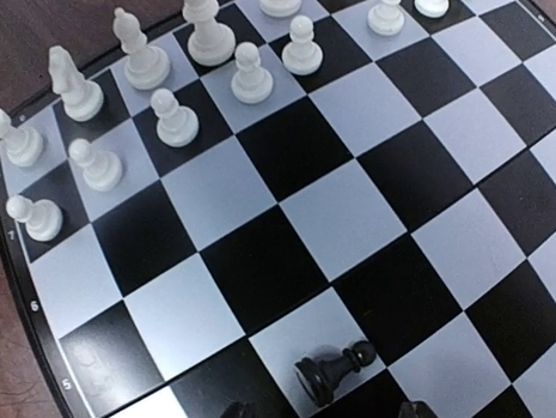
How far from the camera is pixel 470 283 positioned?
123 millimetres

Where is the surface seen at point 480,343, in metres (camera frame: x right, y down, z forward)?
(0.066, 0.045, 0.117)

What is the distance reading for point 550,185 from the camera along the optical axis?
0.431 feet

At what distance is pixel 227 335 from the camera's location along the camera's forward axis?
0.125 meters

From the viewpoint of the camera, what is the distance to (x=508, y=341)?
116 mm

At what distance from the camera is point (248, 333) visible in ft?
0.410

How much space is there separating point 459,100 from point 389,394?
11.3cm

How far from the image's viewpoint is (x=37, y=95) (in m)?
0.163

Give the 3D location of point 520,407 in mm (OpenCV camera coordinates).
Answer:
(80, 68, 108)

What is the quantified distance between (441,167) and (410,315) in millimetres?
54

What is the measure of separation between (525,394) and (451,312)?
0.041 m

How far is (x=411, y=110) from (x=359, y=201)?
43 mm

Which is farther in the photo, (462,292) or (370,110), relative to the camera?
(370,110)

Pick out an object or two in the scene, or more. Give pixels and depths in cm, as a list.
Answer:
- small black-and-pale-grey checked chessboard (291,210): 13.6 cm
- tiny black plastic pawn (334,373): 11.1 cm
- white plastic chessmen (208,29): 14.3 cm

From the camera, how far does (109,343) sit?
5.01 inches

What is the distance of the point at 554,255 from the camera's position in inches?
4.84

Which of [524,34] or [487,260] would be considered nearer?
[487,260]
